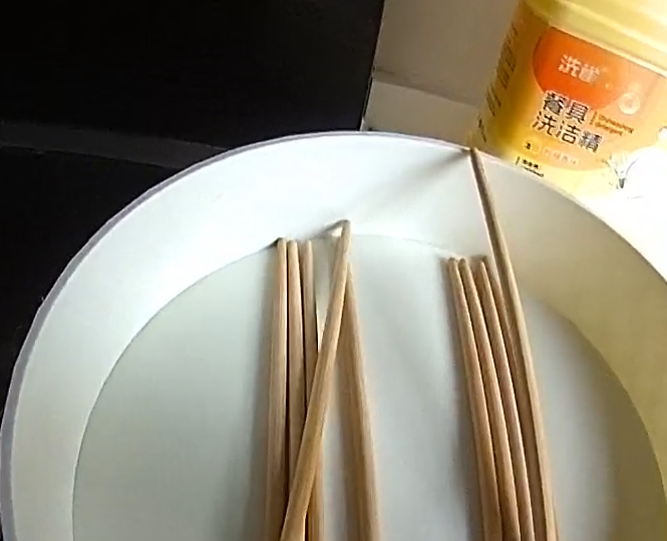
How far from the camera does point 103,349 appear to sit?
8.99 inches

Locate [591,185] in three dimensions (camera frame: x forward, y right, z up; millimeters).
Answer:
(325, 146, 52)

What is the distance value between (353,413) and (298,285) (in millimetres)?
65

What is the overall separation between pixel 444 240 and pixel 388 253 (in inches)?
1.22

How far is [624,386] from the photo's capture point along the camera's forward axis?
0.285 meters

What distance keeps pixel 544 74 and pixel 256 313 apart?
0.186 m

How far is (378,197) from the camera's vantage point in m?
0.297

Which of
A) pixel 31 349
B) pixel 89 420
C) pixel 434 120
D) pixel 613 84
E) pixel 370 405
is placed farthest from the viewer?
pixel 434 120

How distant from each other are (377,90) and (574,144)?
143mm

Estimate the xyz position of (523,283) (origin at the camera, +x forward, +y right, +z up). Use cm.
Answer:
(31.0, 9.9, -0.3)

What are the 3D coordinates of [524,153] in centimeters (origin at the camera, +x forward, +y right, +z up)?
(32.3, 10.5, 6.6)

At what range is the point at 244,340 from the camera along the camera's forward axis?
0.850 ft

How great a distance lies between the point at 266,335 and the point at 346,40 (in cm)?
15.6

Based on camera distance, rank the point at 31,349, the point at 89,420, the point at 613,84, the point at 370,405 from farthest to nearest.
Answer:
1. the point at 613,84
2. the point at 370,405
3. the point at 89,420
4. the point at 31,349

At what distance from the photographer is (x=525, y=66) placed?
0.953 feet

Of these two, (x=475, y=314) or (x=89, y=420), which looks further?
(x=475, y=314)

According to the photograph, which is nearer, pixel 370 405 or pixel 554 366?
pixel 370 405

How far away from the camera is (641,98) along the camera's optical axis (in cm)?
28.1

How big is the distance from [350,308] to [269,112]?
0.425ft

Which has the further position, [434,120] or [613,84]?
[434,120]

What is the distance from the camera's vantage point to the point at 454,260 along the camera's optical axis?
0.308m

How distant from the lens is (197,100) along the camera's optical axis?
0.338m

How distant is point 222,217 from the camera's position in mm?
265
